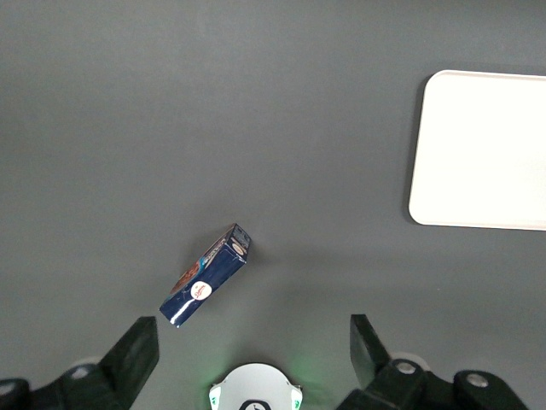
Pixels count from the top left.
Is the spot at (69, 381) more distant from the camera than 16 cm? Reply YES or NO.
NO.

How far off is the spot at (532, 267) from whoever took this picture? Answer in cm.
Around 58.2 cm.

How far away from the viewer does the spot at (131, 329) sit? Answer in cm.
Around 13.7 cm.

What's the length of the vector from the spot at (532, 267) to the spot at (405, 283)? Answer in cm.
Around 22.6 cm.

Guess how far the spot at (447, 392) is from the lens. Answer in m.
Around 0.098 m.

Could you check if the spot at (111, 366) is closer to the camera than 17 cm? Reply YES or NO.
YES.

